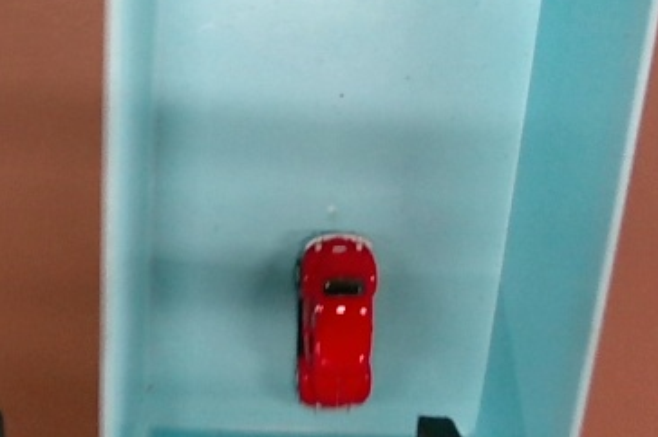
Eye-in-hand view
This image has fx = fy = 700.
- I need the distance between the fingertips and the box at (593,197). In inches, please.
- 10.2 in
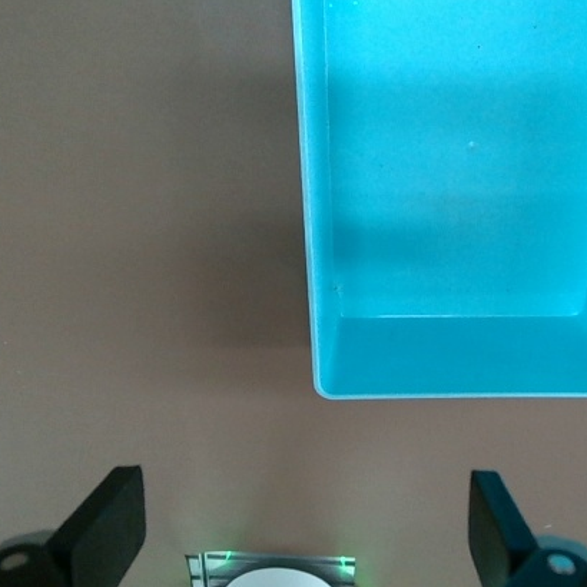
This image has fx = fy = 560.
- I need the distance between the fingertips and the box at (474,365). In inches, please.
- 11.4 in
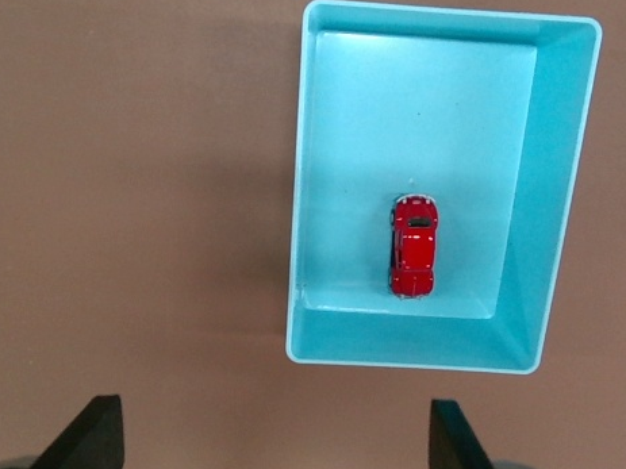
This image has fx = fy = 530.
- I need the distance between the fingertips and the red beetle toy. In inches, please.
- 15.0 in
